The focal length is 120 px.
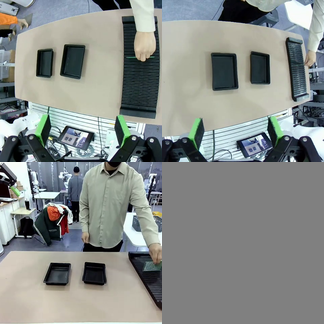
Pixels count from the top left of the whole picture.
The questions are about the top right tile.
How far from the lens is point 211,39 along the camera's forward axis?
24.04 inches

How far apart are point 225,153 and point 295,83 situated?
2.374ft

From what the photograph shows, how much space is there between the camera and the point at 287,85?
0.850 metres

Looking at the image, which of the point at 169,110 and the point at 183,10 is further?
the point at 183,10

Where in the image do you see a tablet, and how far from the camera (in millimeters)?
(255, 143), 797 millimeters

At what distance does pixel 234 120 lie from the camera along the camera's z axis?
653 mm

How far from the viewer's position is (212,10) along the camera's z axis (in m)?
1.478

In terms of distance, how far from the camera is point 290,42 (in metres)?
0.857

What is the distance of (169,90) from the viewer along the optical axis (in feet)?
1.652

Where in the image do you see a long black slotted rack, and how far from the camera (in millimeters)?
(297, 72), 882 millimeters

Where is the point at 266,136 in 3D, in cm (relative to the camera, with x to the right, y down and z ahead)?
(18.6, 43.0, 86.3)

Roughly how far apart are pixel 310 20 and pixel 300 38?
0.441m

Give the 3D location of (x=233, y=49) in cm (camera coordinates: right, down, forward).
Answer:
(-5.1, -17.6, 66.8)

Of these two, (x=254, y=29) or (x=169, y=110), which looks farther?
(x=254, y=29)

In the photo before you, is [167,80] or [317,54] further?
[317,54]

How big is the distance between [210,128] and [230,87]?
0.785 ft

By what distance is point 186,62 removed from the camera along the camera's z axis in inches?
21.56

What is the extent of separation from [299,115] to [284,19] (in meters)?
1.902

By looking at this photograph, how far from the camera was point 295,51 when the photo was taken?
2.901ft
